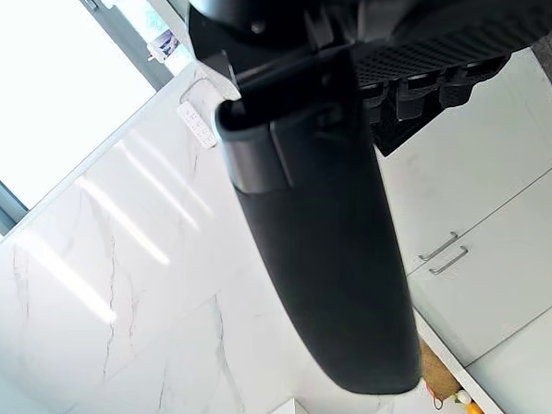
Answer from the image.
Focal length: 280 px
what depth is pixel 113,237 at
Use centimetres. Round it. 100 centimeters.
How far off is pixel 471,359 from whoever took this picture, in centimetres? Round it. 98 centimeters.
Please tell me the depth of pixel 519,164 as seen from the camera. Use centimetres. Round it. 85 centimeters.
What depth would a depth sensor at the camera report for pixel 251,298, in centimetres? Round it. 102 centimeters.
How far off is pixel 15,201 from whoever took this picture, in centimetres? Round it. 133 centimeters.
How far away does pixel 315,322 sit from the point where this was shot, in centimetres? Round it. 6 centimeters.
